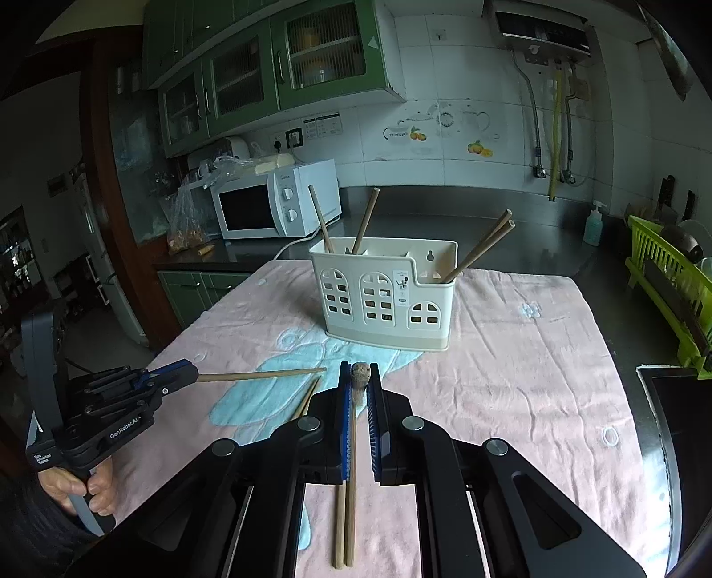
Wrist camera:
Input: From where this photo was taken, how far away is pixel column 214, row 265? Roughly is fine.
Output: 90 centimeters.
Input: Tell me the distance between pixel column 143, row 337 and pixel column 410, row 307. Roughly is fine.
Output: 197 centimeters.
Input: farther from camera: pixel column 395, row 83 or pixel column 230, row 342?
Output: Pixel column 395, row 83.
Input: From the camera, how far is pixel column 143, row 337? Roughly is fine.
Output: 151 centimeters.
